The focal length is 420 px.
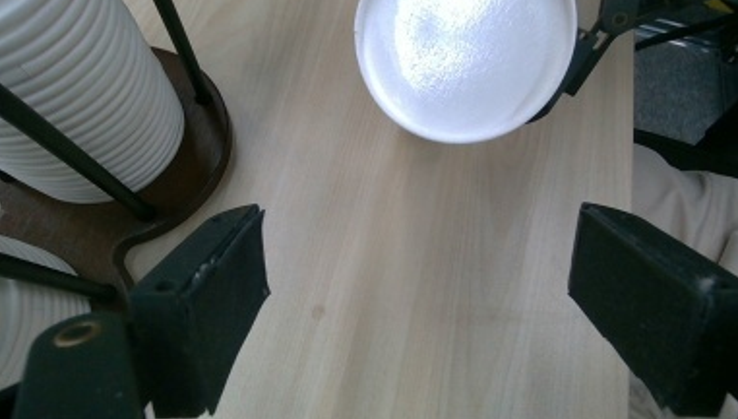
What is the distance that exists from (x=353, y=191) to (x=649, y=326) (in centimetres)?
16.1

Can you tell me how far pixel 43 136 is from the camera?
0.119 meters

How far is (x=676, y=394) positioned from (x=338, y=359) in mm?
144

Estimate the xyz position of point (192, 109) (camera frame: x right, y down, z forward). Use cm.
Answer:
(-8.9, -5.0, 21.3)

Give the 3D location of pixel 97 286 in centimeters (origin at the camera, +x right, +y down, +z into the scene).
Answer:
(-10.8, 3.0, 16.9)

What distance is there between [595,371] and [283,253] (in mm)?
160

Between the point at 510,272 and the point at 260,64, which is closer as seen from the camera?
the point at 510,272

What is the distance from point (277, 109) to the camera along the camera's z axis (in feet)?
0.755

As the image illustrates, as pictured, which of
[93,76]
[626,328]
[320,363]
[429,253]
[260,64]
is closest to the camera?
[626,328]

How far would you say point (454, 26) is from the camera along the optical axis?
0.110 m

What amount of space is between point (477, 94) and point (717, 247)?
0.307 meters

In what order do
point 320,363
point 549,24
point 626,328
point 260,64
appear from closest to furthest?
point 626,328 < point 549,24 < point 320,363 < point 260,64

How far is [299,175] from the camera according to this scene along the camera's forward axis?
0.218 metres

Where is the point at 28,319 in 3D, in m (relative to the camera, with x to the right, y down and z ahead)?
(-0.114, 0.037, 0.143)

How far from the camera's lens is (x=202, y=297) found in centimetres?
6.8

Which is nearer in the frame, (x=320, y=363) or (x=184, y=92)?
(x=320, y=363)

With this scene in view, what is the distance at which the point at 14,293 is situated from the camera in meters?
0.138

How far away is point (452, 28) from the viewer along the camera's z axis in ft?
0.361

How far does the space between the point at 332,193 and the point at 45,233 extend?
0.422 ft

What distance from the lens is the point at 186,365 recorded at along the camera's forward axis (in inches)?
2.60

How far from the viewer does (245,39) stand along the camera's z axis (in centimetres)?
24.4

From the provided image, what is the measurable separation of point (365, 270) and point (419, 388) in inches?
2.31

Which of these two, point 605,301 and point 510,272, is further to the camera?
point 510,272
